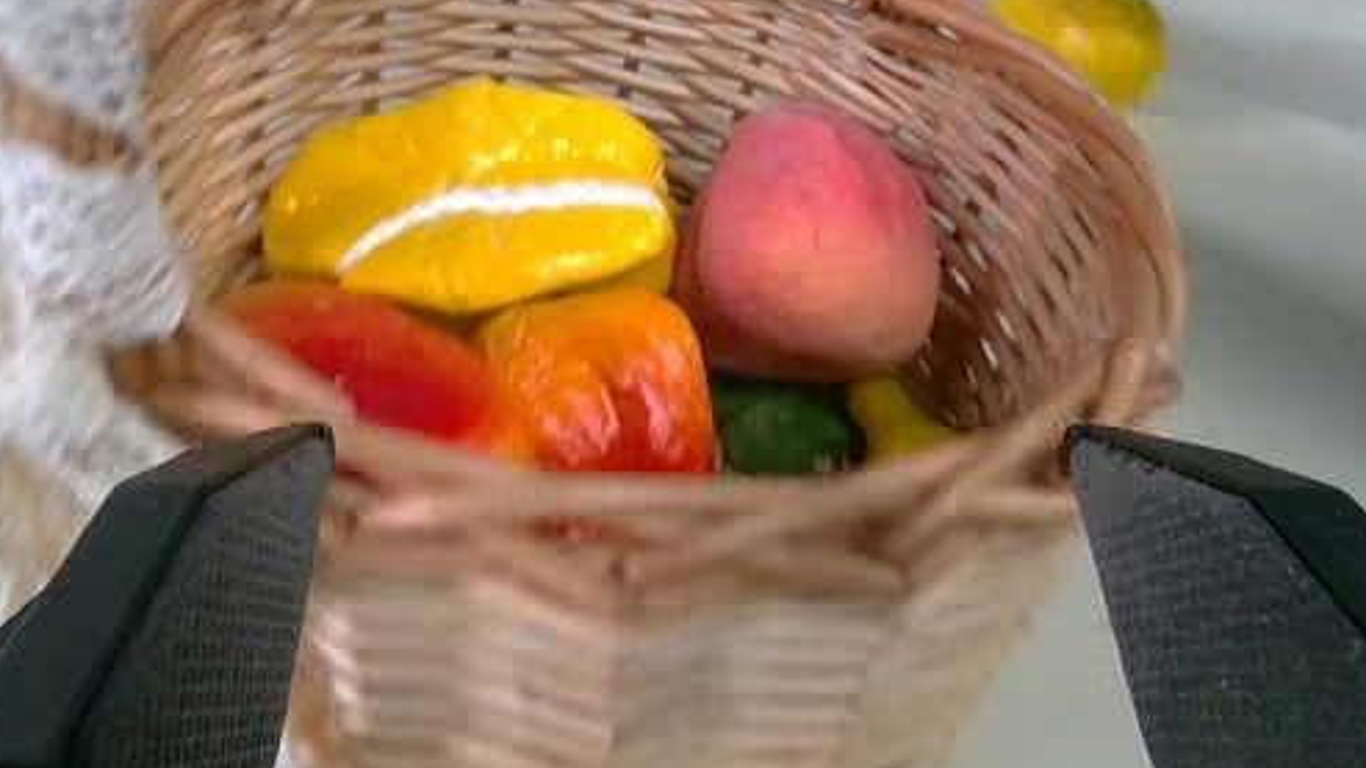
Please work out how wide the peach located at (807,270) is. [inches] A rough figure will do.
The peach located at (807,270): about 2 in.
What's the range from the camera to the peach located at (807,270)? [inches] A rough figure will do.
Maybe 9 in.
